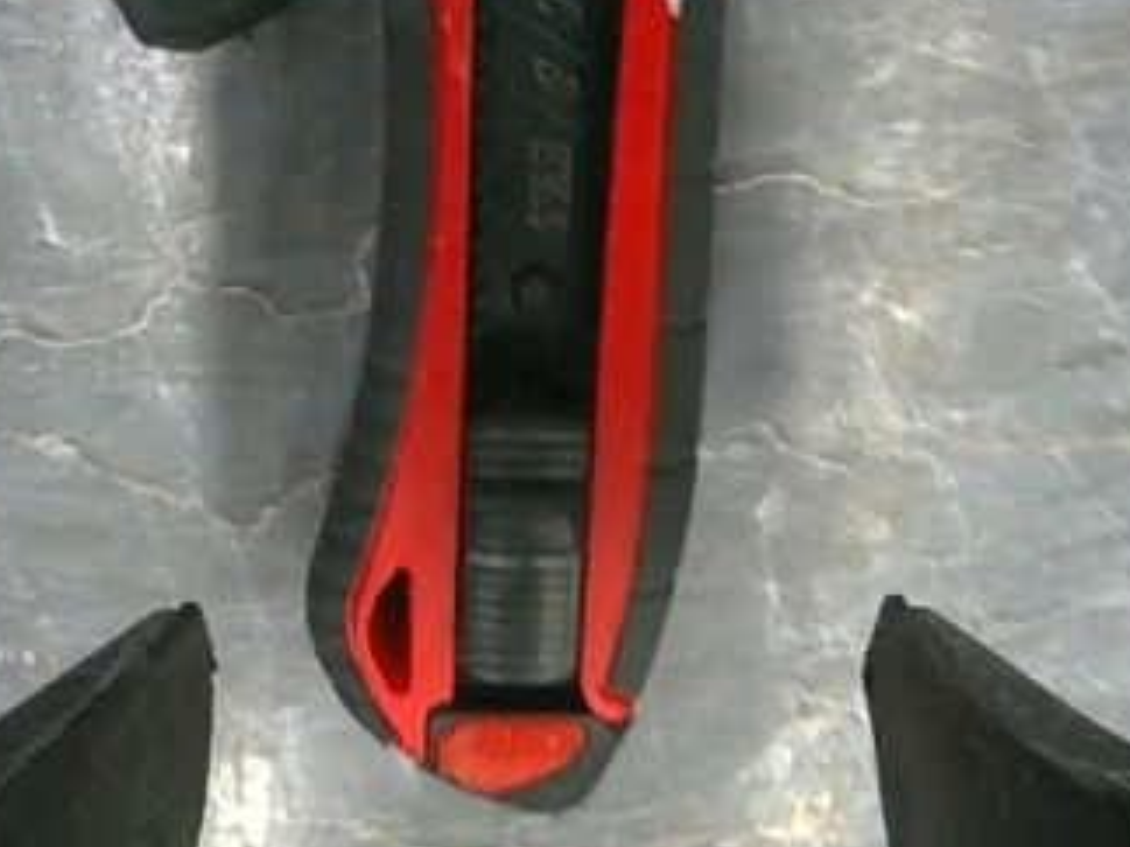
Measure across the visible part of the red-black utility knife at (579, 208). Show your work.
Real size ≈ 3.1 cm
Edge pixels: (382, 198), (707, 215)
Size in pixels = √((707 - 382)² + (215 - 198)²) = 325 px
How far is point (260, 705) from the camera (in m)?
0.191
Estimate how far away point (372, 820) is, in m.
0.200
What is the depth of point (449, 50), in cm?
13.5
